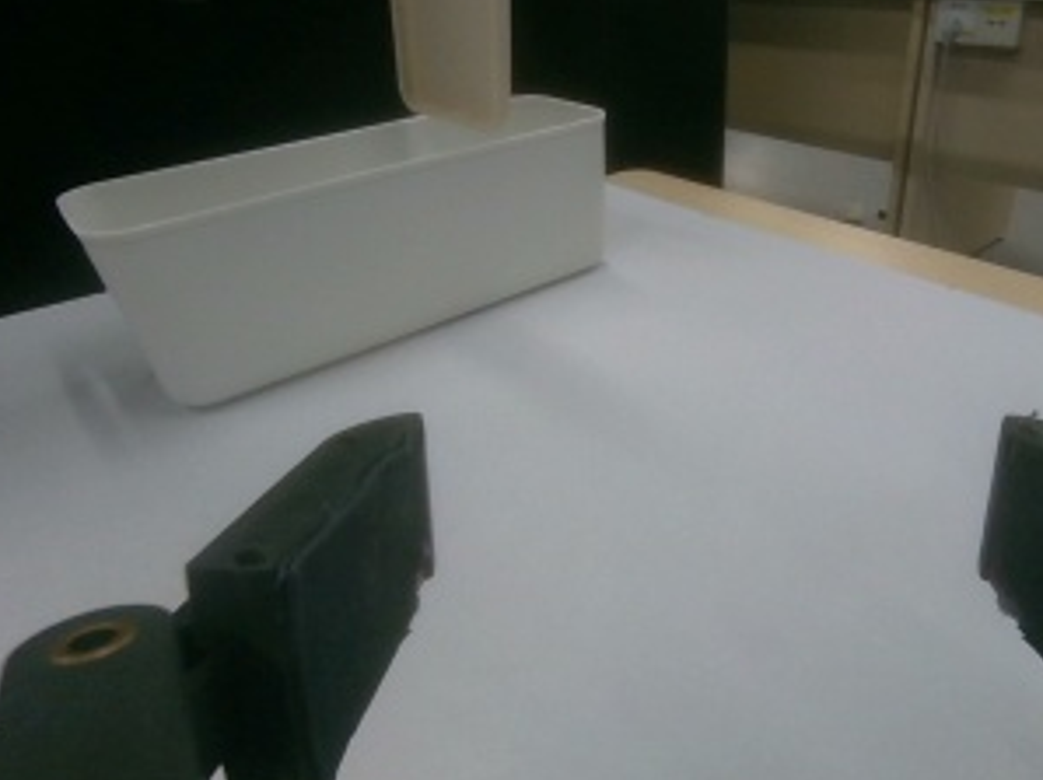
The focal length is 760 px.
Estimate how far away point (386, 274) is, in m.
0.395
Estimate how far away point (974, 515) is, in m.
0.285
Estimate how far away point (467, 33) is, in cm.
39.6
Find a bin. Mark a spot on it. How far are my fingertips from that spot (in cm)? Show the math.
Where the fingertips would meet: pixel (698, 450), depth ≈ 11.2 cm
Bin: pixel (334, 232), depth ≈ 36.8 cm
Forward = object depth − fingertip depth = 36.8 − 11.2 = 25.6 cm
Right of the fingertips ≈ -15.6 cm
Down from the fingertips ≈ -9.1 cm
Straight-line distance = √(forward² + right² + down²) = √(25.6² + (-15.6)² + (-9.1)²) = 31.3 cm
